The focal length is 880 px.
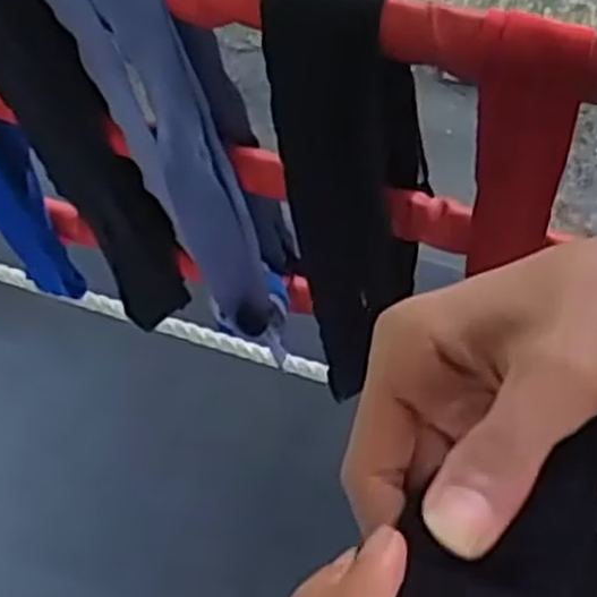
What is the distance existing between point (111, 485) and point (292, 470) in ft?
0.889

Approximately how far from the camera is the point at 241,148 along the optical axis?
2.526 feet

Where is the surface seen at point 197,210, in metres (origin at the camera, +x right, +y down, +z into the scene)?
(-0.091, -0.081, 0.816)

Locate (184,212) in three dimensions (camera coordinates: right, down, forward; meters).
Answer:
(-0.104, -0.080, 0.827)

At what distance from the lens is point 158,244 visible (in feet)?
3.207

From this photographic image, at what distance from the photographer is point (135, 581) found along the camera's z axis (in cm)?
139.8

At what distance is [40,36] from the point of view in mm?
701

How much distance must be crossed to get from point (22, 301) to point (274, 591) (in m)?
0.640

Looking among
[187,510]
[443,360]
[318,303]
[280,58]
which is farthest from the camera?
[187,510]

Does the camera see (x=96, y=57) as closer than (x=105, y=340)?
Yes

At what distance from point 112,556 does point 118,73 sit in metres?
0.910

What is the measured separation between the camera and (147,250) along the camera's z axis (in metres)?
1.015

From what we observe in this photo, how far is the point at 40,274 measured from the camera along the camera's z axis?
3.715 ft

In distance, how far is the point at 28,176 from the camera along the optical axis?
98.6cm

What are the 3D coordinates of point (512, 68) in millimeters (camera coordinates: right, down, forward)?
(125, -134, 495)

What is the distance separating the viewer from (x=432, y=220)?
71.4 cm

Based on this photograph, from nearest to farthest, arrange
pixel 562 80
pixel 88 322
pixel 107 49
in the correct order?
pixel 562 80 → pixel 107 49 → pixel 88 322

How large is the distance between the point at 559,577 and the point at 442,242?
362 mm

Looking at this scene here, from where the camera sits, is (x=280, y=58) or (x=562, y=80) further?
(x=280, y=58)

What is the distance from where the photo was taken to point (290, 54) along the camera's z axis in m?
0.590

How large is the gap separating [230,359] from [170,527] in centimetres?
25.6

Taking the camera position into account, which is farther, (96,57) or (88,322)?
(88,322)

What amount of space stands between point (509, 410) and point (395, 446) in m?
0.041
